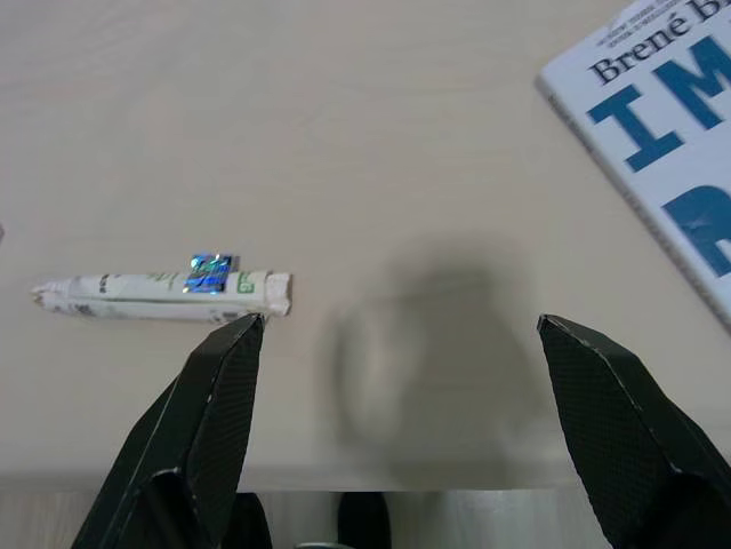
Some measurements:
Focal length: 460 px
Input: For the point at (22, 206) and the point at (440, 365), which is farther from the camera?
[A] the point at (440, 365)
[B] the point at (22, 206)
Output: [B]
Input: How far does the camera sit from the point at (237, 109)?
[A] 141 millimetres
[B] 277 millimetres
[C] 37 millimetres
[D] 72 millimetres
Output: [B]
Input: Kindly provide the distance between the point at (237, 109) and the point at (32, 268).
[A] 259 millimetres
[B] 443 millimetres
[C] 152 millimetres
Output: [C]
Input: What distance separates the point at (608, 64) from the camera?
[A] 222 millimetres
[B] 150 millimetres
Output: [A]
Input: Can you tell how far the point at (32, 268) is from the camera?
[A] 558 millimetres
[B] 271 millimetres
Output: [B]
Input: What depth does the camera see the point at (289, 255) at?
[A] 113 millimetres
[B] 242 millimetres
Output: [B]
